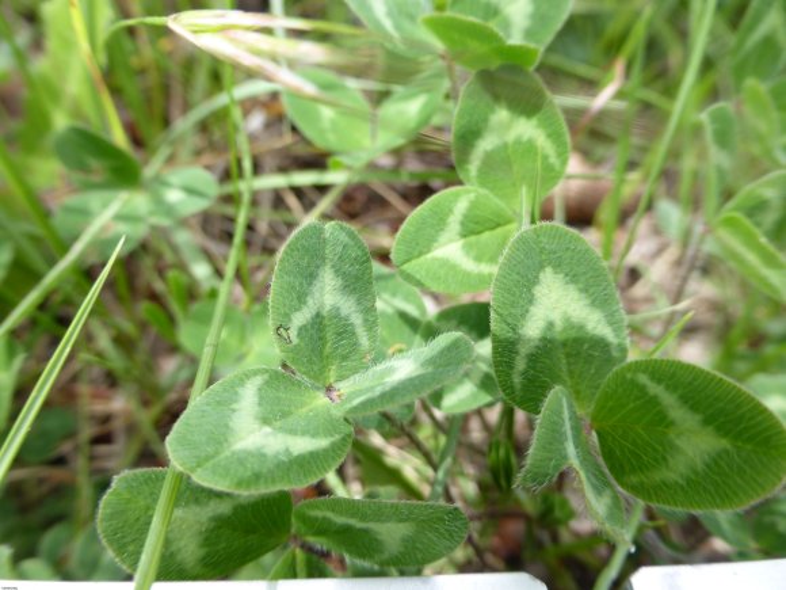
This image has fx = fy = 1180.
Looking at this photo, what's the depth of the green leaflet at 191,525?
approximately 0.136 m
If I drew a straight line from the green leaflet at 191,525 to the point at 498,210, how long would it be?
approximately 0.055 m
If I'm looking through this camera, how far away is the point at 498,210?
approximately 0.153 m
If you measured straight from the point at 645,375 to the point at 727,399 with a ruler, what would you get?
approximately 0.009 m
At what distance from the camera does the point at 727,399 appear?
approximately 0.125 m
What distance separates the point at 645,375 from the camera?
approximately 0.130 m
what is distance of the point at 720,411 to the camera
approximately 0.126 m
